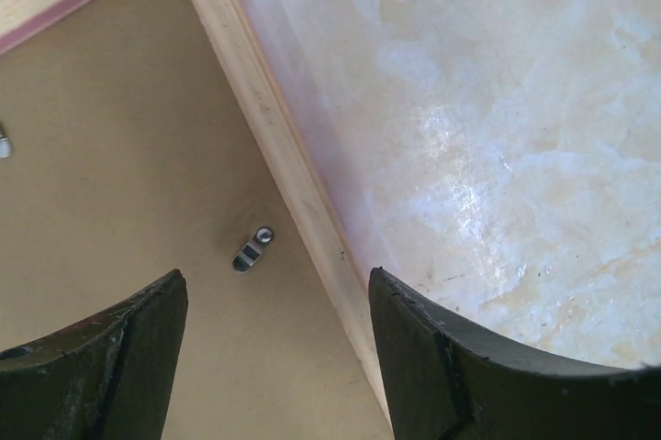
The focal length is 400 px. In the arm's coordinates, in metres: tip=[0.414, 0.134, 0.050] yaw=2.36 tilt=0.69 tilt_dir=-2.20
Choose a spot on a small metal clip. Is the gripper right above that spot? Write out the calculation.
Small metal clip: at (252, 251)
Going straight down, the gripper lands at: (286, 258)
Offset right in the picture ≈ -0.015 m
Offset up in the picture ≈ 0.004 m
Picture right, in the arm's axes = (cos(yaw), sin(yaw)) = (cos(2.36), sin(2.36)) = (-0.710, 0.704)
Picture up, in the arm's axes = (-sin(yaw), cos(yaw)) = (-0.704, -0.710)
Move = offset right * picture right + offset up * picture up = -0.015 * (-0.710, 0.704) + 0.004 * (-0.704, -0.710) = (0.008, -0.013) m
Goal = tip + move = (0.414, 0.134) + (0.008, -0.013) = (0.422, 0.121) m
Length of the move = sqrt(0.008^2 + (-0.013)^2) = 0.015 m
Lined up (within 0.02 m)? 0.015 < 0.02, so yes
